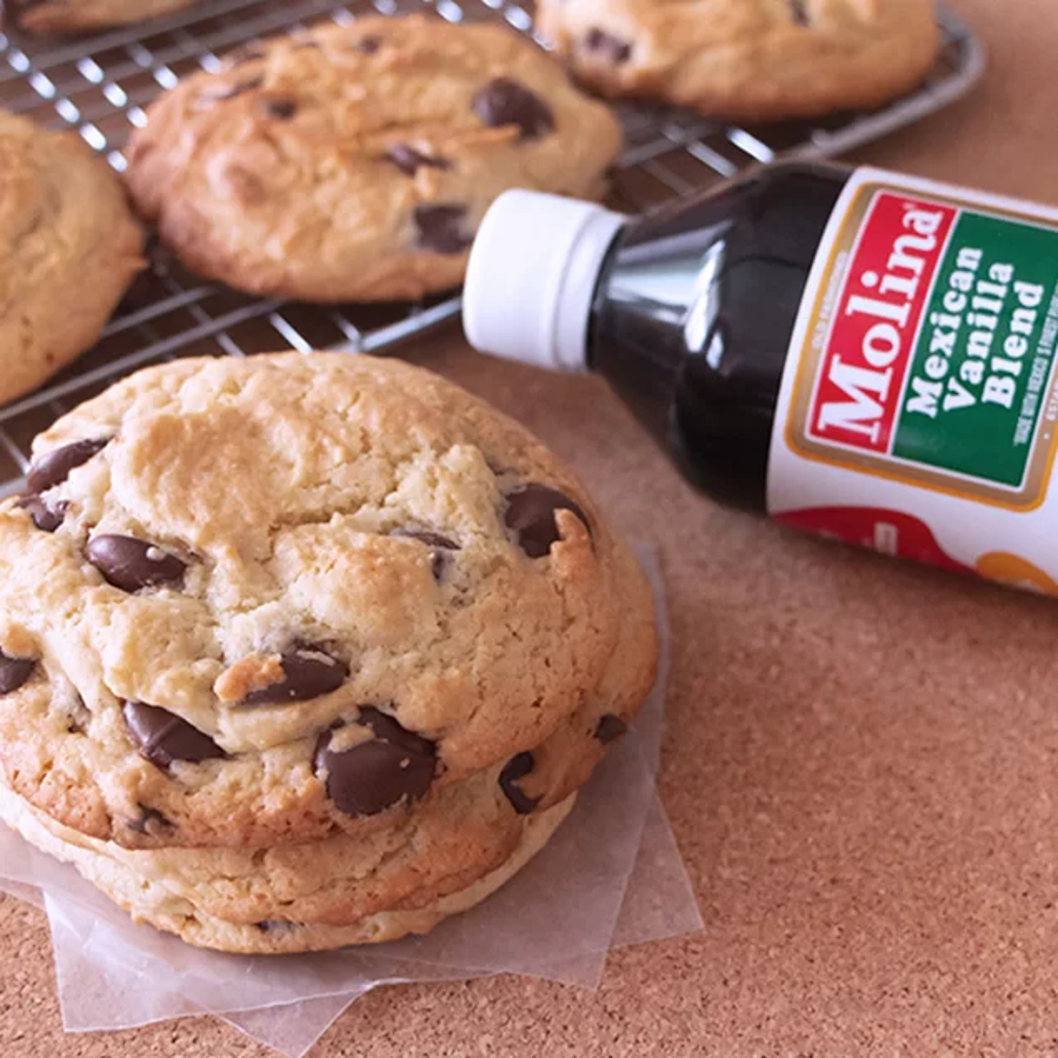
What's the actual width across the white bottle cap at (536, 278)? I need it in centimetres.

2.6 cm

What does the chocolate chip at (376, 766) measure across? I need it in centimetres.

1.4 cm

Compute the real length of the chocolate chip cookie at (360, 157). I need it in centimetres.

8.5 cm

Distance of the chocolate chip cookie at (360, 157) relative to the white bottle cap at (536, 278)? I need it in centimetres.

5.9 cm

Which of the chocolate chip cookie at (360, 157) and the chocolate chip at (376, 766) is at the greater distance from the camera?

the chocolate chip cookie

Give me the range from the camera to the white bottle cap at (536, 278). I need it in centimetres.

30.3 cm

